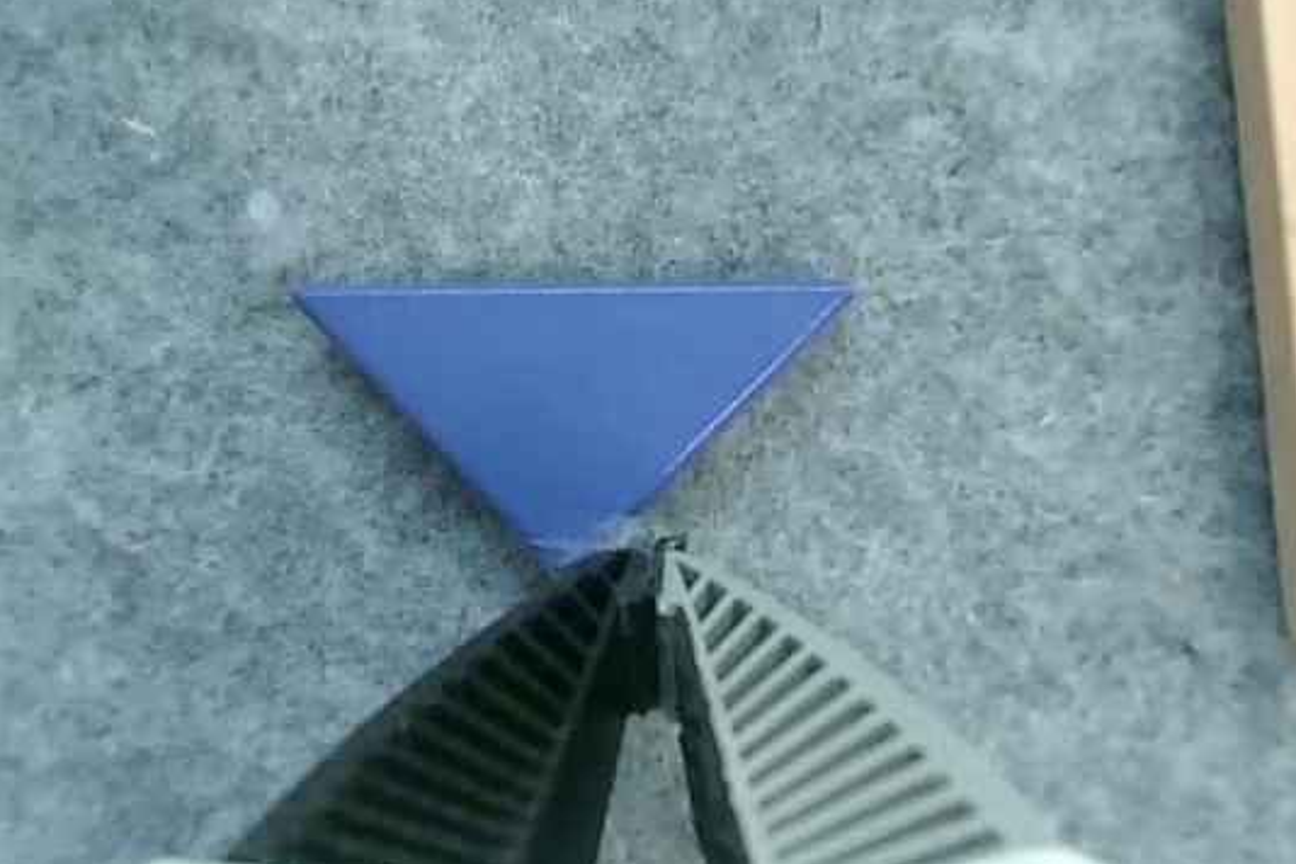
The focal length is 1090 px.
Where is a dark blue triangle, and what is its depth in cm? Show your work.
Position in the image: (569, 389)
Endpoints: (572, 282), (575, 558)
Size in the image = sqrt((575 - 572)**2 + (558 - 282)**2) = 276 px
Actual size ~ 3.1 cm
Depth = focal length * actual size / size in the image = 1090 * 3.1 / 276 = 12.2 cm
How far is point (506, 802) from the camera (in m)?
0.089
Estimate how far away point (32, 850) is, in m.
0.129
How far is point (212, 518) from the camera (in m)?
0.129
